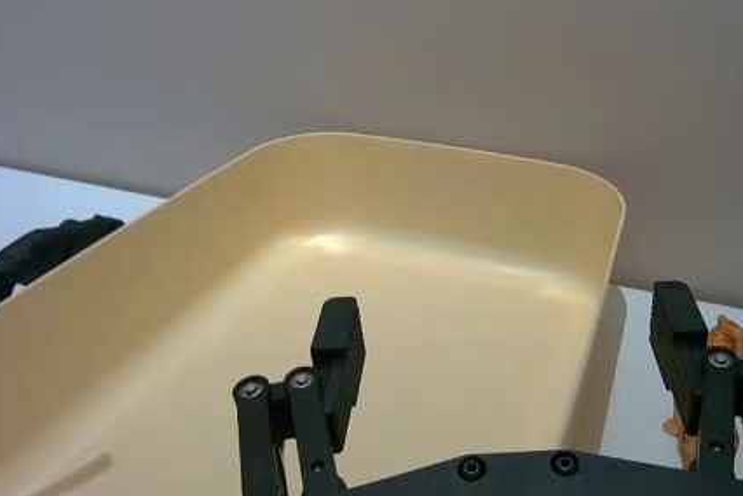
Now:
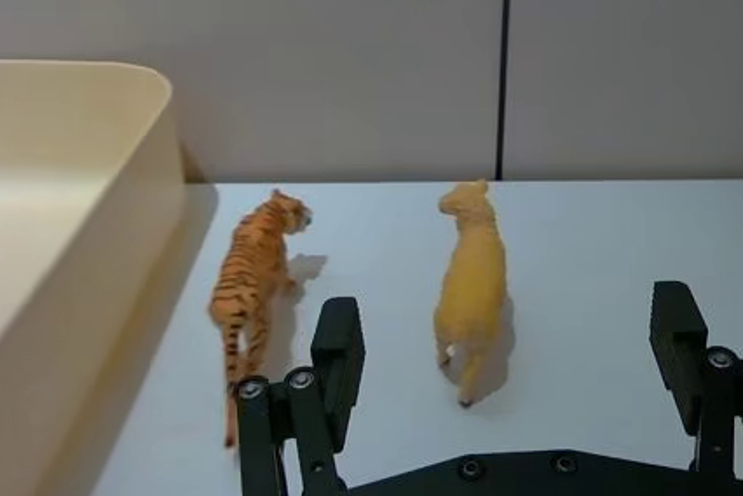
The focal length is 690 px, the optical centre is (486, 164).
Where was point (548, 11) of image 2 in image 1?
out of view
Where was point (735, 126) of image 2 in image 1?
out of view
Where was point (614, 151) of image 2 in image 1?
out of view
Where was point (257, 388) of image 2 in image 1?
on the gripper
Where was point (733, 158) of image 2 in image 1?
out of view
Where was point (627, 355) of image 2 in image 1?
out of view
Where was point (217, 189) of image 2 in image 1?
[623, 293]
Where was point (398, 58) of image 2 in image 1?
out of view
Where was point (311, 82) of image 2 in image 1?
[740, 209]
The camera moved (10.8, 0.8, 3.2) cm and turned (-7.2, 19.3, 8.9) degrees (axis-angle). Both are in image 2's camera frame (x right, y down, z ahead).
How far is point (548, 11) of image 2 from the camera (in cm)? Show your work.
In image 1: out of view, so can't triangulate
Depth by eye ~ 37.8 cm
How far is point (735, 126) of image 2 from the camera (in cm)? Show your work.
In image 1: out of view, so can't triangulate
Depth by eye ~ 42.5 cm
